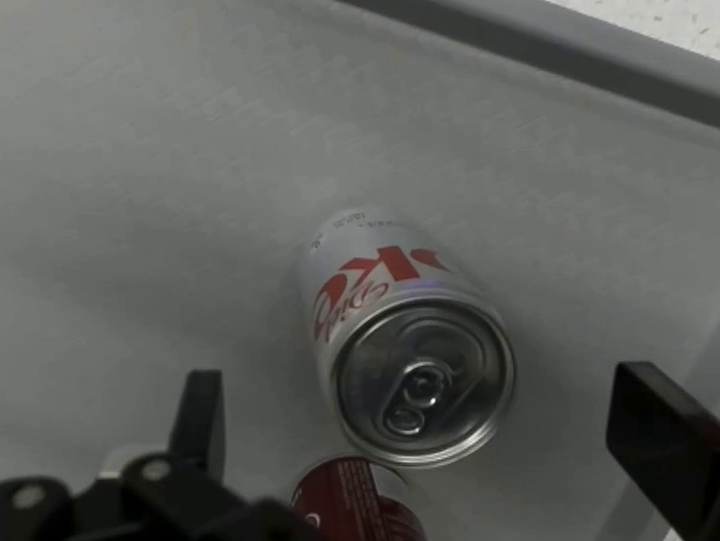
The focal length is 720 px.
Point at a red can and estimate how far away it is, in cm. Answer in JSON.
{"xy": [351, 493], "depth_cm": 30.3}
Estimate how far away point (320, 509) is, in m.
0.30
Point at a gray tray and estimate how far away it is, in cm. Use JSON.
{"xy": [80, 142], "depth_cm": 27.4}
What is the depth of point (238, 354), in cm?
31.1
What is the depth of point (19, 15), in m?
0.26
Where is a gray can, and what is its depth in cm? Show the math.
Position in the image: (408, 340)
Edges: (319, 376), (480, 295)
Size in pixels = sqrt((480 - 319)^2 + (376 - 295)^2) = 180 px
True size: about 5.0 cm
Distance from the camera = focal length * true size / size in pixels = 720 * 5.0 / 180 = 20.0 cm
